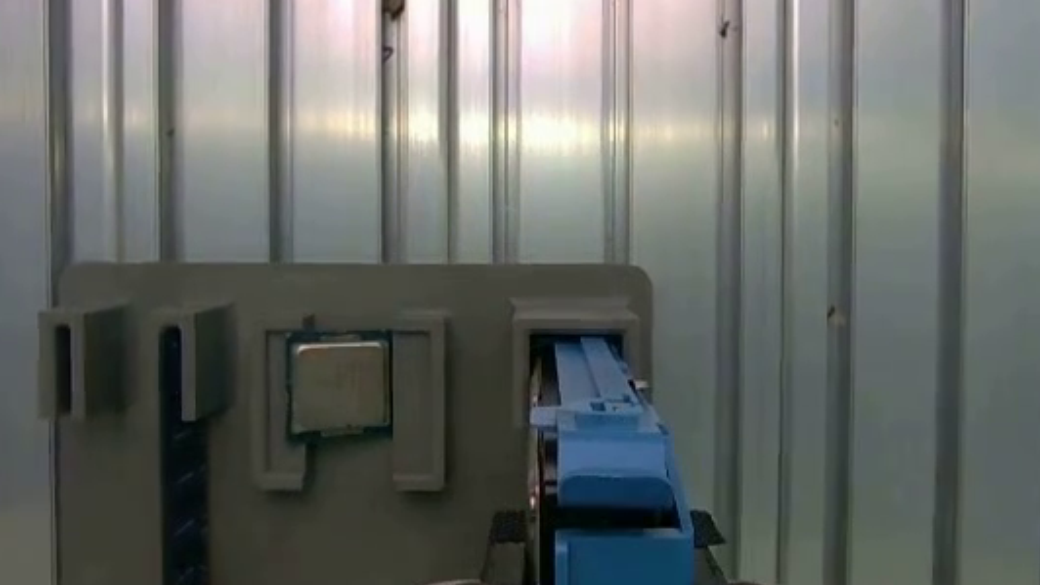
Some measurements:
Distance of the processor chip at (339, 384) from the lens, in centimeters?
About 26.0 centimeters.
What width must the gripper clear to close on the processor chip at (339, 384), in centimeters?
About 3.3 centimeters.
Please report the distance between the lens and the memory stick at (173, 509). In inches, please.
About 9.8 inches.
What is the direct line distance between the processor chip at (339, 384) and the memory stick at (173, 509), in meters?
About 0.066 meters.
